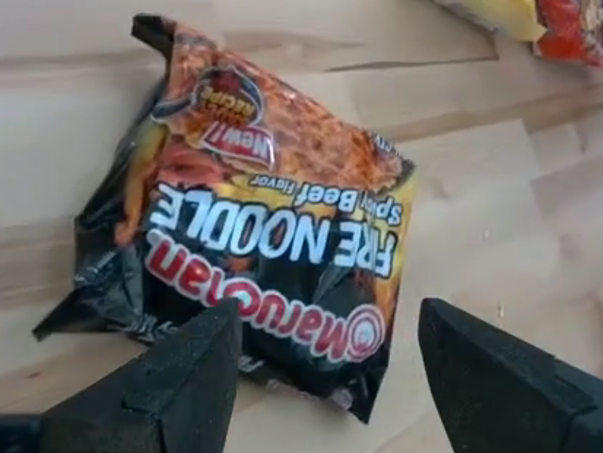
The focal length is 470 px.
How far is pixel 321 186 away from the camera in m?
0.176

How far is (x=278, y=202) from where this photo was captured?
16.5 cm

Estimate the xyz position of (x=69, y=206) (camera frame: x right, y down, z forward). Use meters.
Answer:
(-0.080, -0.007, 0.160)

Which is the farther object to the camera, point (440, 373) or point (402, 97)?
point (402, 97)

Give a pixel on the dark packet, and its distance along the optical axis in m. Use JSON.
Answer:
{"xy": [254, 266], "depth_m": 0.156}

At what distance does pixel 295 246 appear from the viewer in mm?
165

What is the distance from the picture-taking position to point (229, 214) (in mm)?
155

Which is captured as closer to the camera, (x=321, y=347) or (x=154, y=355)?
(x=154, y=355)

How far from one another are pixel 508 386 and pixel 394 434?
0.161 meters

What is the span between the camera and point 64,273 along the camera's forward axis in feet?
0.507

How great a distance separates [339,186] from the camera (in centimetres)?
18.0

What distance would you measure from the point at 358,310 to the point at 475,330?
9.1 centimetres

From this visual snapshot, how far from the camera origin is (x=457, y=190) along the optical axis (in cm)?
27.8

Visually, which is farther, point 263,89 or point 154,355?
point 263,89

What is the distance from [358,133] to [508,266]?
153mm

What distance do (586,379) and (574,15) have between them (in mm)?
354

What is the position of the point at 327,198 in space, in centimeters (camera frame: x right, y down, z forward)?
(1.0, -1.0, 17.6)

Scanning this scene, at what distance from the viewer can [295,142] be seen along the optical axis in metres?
0.172
